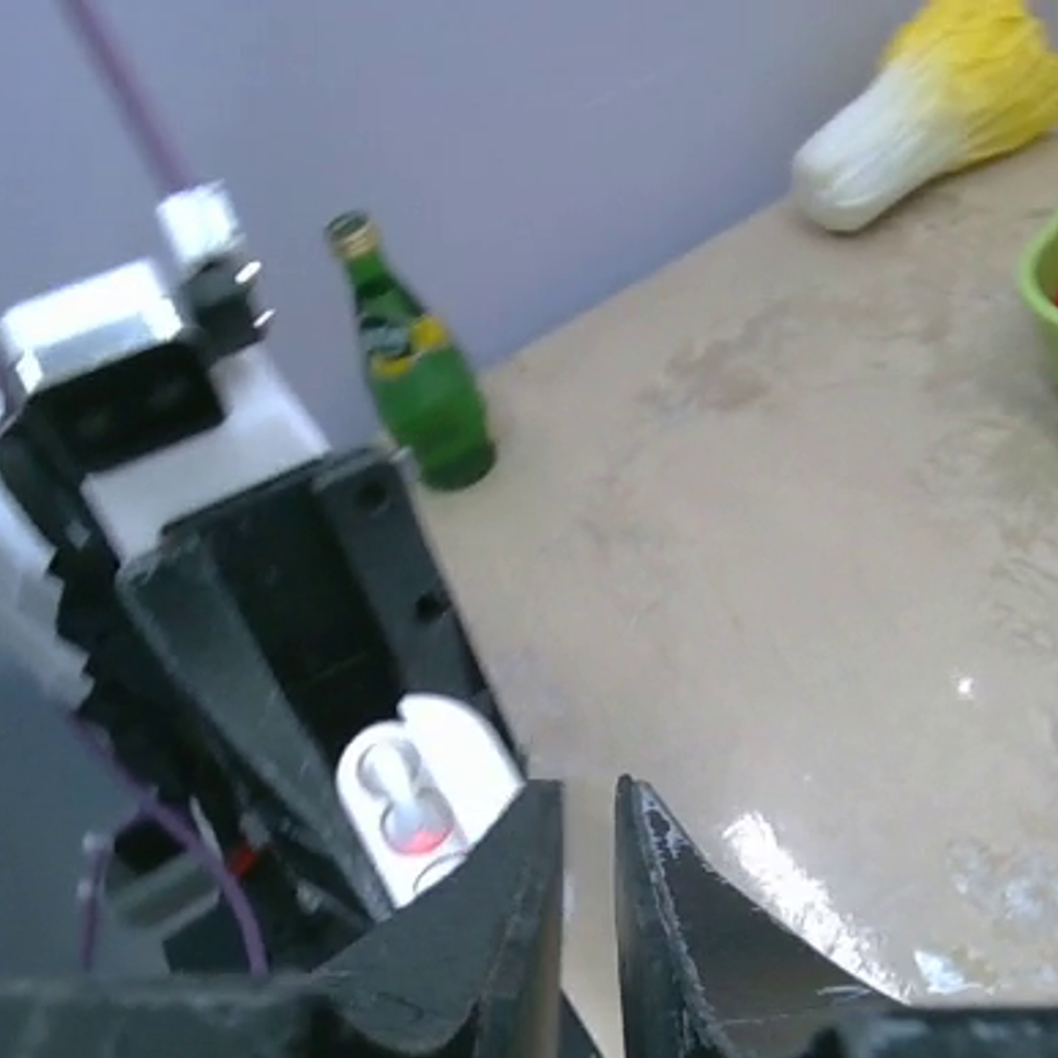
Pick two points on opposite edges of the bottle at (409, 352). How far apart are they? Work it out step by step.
Actual span ≈ 18.1 cm
Edges: (355, 215), (462, 484)
Span in pixels = √((462 - 355)² + (484 - 215)²) = 289 px
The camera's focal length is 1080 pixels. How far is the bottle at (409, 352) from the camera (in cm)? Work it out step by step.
Depth = focal length · actual span / span in pixels = 1080 · 18.1 / 289 = 67.6 cm
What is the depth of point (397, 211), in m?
0.74
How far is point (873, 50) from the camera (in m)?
0.84
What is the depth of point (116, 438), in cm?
26.2
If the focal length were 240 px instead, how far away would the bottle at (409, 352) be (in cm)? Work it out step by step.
Depth = focal length · actual span / span in pixels = 240 · 18.1 / 289 = 15.0 cm
